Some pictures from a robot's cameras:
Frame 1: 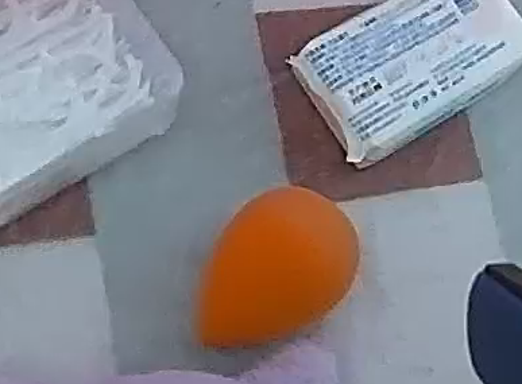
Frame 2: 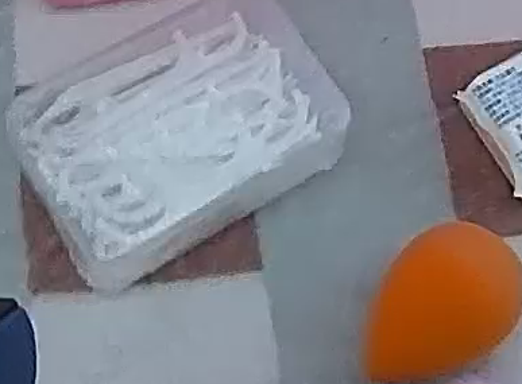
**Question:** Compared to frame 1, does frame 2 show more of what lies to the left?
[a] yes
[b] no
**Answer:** [a] yes

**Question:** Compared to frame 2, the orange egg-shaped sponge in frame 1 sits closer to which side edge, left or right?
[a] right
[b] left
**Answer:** [b] left

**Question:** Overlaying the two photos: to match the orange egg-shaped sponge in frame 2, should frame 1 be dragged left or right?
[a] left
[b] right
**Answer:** [b] right

